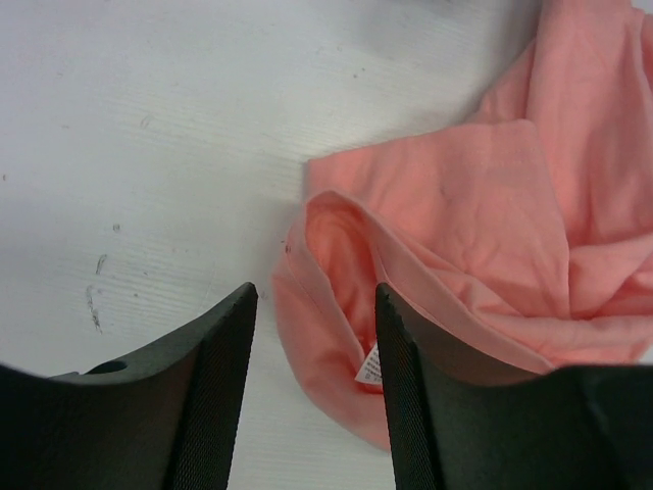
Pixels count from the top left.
Prompt: I'd like the distance from the camera to point <524, 177>. Report lengths in centimetres.
Response: About 20.0 centimeters

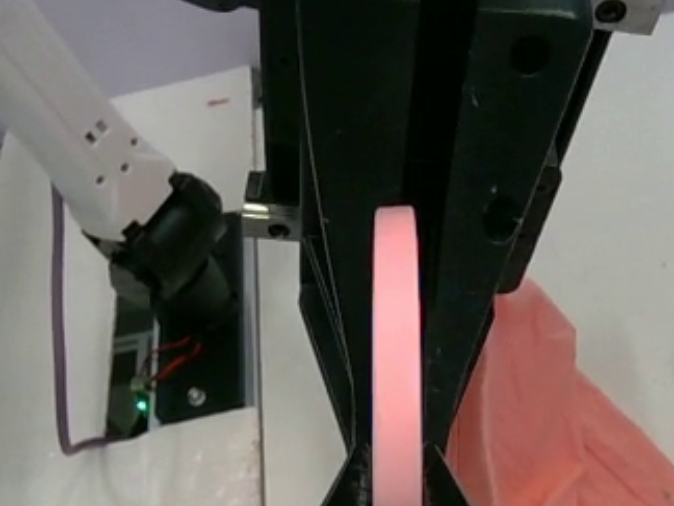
Prompt: I'd like the distance from the camera to point <111, 115>. Report lengths in centimetres.
Response: About 53.2 centimeters

